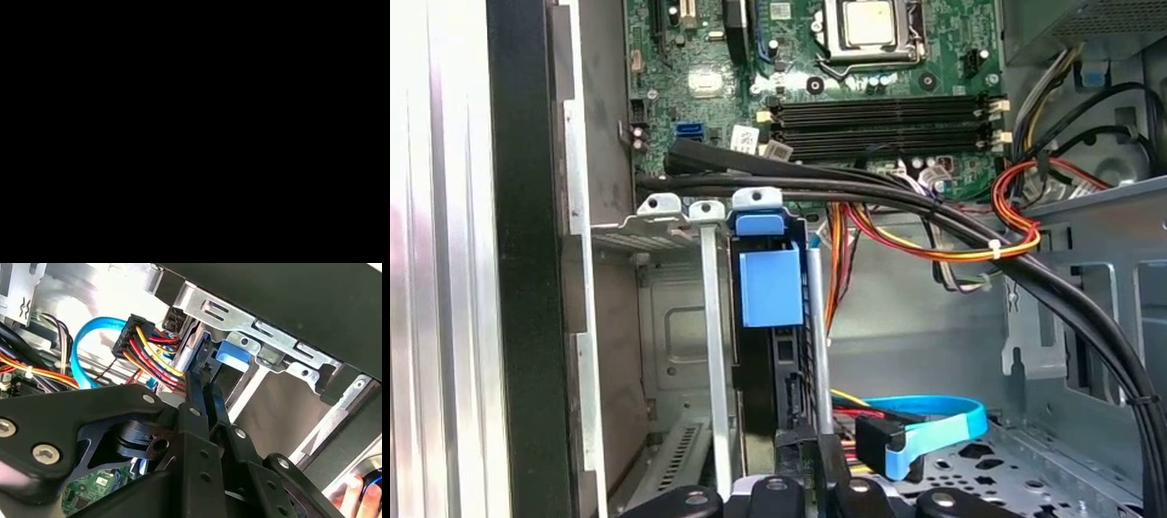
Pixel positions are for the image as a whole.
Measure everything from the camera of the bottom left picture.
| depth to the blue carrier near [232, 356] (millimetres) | 148 |
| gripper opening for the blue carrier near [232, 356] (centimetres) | 1 |
